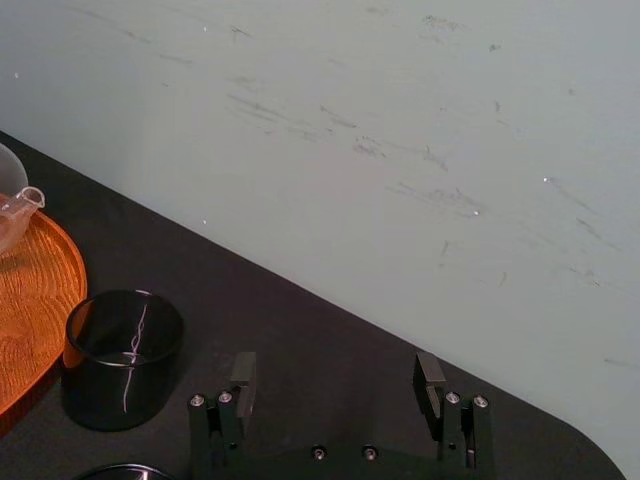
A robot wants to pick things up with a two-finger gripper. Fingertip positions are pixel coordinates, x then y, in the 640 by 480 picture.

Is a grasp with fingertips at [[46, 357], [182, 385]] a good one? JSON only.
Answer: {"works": true}

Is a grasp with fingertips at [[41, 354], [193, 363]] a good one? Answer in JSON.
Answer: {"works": true}

